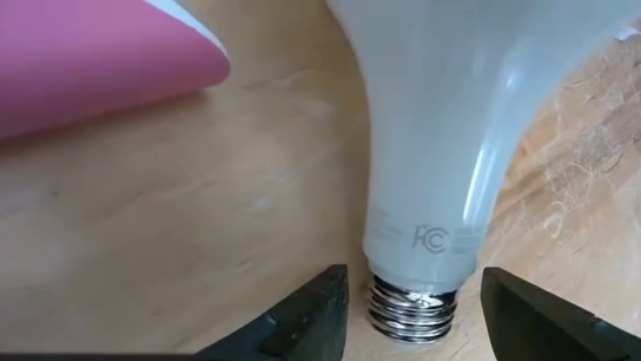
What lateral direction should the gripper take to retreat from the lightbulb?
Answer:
left
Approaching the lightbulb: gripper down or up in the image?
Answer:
up
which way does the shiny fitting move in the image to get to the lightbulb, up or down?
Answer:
up
